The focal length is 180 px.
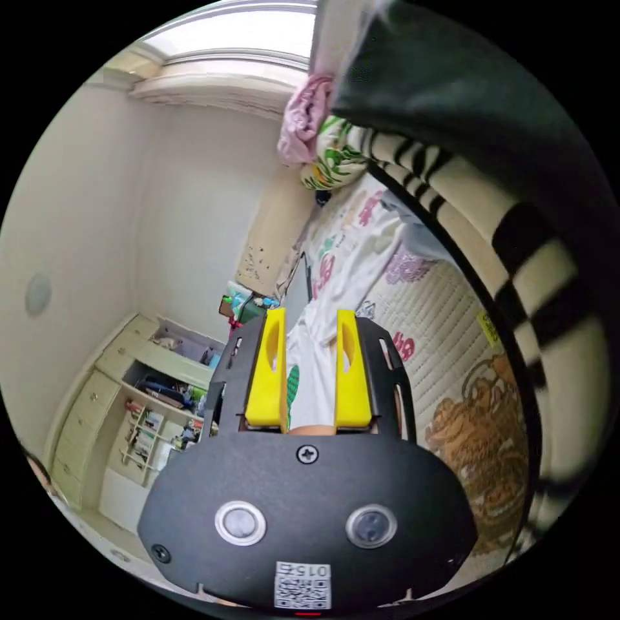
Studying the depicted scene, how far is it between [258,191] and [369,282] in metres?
2.676

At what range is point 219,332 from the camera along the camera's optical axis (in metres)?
3.601

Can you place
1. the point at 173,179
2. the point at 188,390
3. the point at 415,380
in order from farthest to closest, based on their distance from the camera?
the point at 188,390
the point at 173,179
the point at 415,380

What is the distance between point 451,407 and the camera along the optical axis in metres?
0.213

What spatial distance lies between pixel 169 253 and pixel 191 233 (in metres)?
0.599

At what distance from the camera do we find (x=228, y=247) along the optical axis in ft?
8.926

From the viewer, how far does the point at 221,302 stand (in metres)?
3.214

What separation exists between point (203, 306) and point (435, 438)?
12.564ft

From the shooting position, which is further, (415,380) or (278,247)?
(278,247)

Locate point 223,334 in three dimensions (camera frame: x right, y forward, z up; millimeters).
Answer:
(-1882, 3651, -378)

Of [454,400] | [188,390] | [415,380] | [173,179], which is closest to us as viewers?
[454,400]

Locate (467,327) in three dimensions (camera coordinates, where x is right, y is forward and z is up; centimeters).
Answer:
(25.8, 23.2, -1.6)

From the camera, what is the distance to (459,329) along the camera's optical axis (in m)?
0.246

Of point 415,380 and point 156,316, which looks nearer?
point 415,380

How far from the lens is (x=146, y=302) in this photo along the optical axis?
2996mm

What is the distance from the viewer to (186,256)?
2.667 m

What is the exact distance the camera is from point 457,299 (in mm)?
264

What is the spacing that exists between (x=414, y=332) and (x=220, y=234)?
312.1 cm

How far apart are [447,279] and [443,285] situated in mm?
15

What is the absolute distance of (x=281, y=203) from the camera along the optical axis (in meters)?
2.423

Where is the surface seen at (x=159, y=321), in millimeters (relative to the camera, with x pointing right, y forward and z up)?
(-3435, 3289, -91)

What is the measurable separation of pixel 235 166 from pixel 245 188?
1.302ft

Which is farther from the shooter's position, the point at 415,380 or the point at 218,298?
the point at 218,298
